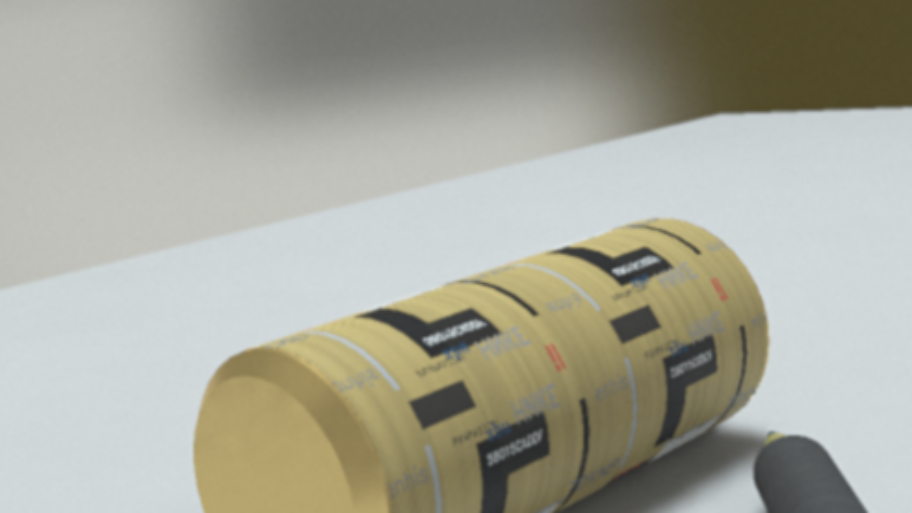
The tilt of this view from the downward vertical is 80 deg.
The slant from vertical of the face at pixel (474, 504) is 13 deg.
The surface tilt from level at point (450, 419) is 67 deg.
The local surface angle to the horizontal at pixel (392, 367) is 38 deg.
